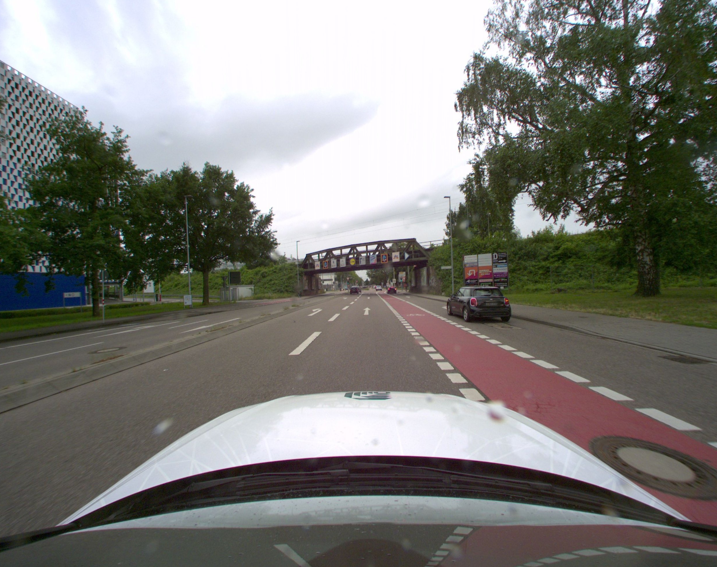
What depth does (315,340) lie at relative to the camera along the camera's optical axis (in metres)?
8.00

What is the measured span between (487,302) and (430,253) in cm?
2976

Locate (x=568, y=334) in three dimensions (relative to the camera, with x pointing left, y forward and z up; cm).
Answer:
(-602, 792, -143)

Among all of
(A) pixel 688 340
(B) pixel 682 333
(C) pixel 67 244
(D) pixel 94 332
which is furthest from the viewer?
(C) pixel 67 244

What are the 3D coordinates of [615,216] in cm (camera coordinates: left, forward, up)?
(-1342, 1441, 346)

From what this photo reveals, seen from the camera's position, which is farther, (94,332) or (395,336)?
(94,332)

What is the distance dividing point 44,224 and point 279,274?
3898 cm

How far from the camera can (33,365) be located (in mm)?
6552

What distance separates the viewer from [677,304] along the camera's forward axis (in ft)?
34.1

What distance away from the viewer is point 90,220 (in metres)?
22.4

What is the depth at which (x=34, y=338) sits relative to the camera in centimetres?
1200

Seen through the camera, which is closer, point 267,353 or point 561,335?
point 267,353

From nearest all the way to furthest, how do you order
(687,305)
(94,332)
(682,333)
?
(682,333)
(687,305)
(94,332)

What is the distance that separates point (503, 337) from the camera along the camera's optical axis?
7.65m

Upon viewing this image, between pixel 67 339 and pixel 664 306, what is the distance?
2239cm

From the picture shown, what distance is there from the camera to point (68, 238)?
19.0 m

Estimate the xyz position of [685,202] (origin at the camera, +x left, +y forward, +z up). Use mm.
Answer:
(-14876, 12517, 3623)

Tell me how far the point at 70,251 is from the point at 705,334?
32066mm

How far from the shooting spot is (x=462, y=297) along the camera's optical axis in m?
11.6

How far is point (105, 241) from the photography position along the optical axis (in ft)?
62.9

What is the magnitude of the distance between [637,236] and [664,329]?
31.1 ft

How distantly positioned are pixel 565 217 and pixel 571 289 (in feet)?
35.2
